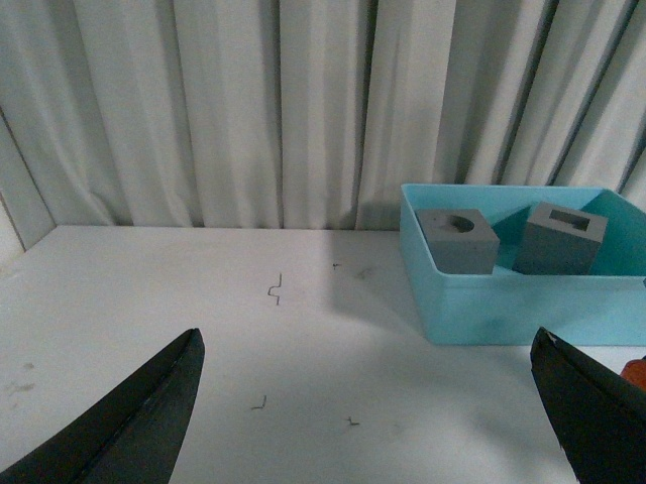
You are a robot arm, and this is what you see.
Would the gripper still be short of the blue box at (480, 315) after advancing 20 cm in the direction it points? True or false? True.
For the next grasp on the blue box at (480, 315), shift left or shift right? right
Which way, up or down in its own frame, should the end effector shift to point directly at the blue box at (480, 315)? Down.
